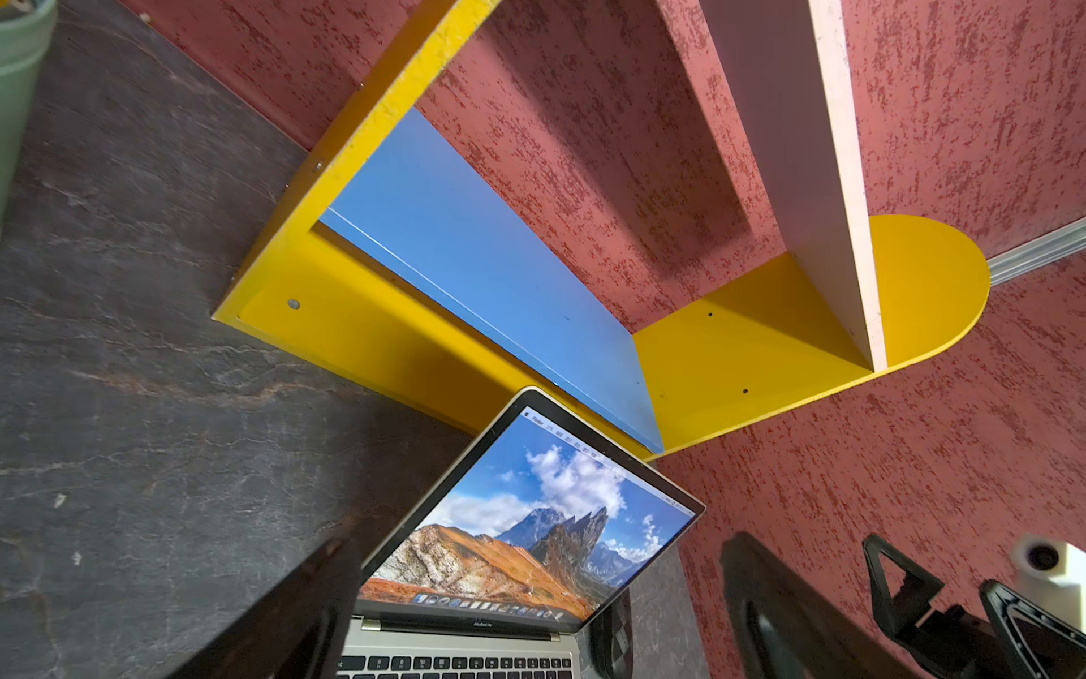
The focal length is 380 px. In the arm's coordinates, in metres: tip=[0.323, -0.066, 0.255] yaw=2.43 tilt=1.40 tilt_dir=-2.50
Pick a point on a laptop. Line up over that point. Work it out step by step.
Laptop: at (544, 519)
Going straight down, the gripper lands at: (169, 672)
Offset right in the picture: about 0.161 m
Offset up in the picture: about 0.094 m
Picture right, in the arm's axes = (cos(yaw), sin(yaw)) = (cos(2.43), sin(2.43)) = (-0.757, 0.653)
Picture up, in the arm's axes = (-sin(yaw), cos(yaw)) = (-0.653, -0.757)
Move = offset right * picture right + offset up * picture up = 0.161 * (-0.757, 0.653) + 0.094 * (-0.653, -0.757) = (-0.183, 0.034) m
New position = tip + move = (0.323, -0.066) + (-0.183, 0.034) = (0.140, -0.032) m
Distance to move = sqrt((-0.183)^2 + 0.034^2) = 0.186 m
Lined up already (within 0.02 m)? 0.186 >= 0.02, so no
